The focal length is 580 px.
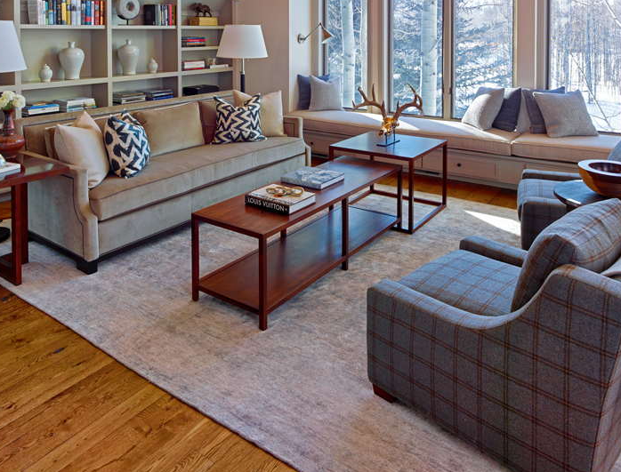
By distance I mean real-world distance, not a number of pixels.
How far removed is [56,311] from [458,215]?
3.01 meters

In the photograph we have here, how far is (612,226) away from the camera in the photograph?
1.73 meters

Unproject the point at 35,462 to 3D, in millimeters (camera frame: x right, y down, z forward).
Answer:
(-946, 779, 2009)

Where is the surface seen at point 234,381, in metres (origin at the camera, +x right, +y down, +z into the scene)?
(-0.32, 0.62, 2.45)

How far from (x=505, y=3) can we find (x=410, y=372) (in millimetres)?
4866

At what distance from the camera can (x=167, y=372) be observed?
99.2 inches

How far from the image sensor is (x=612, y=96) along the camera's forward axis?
5.32 meters

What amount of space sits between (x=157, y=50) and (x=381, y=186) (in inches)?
117

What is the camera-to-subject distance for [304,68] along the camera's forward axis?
688 cm

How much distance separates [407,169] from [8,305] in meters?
3.96

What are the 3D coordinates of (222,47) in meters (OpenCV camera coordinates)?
(-0.85, -1.83, 5.57)

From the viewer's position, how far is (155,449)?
2070 mm

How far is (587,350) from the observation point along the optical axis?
1533 millimetres

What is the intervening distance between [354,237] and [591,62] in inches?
128

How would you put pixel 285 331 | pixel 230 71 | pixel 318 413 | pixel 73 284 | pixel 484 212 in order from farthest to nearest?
pixel 230 71 → pixel 484 212 → pixel 73 284 → pixel 285 331 → pixel 318 413

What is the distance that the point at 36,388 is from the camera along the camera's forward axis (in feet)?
7.98

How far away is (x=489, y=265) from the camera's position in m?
2.46

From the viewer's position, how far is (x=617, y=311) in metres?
1.44

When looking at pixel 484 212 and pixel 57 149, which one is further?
pixel 484 212

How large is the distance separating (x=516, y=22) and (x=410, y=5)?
1233 millimetres

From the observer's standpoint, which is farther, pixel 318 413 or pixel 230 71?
pixel 230 71

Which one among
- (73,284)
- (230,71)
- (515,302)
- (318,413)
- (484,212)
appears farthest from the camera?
(230,71)

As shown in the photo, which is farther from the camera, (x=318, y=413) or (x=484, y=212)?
(x=484, y=212)
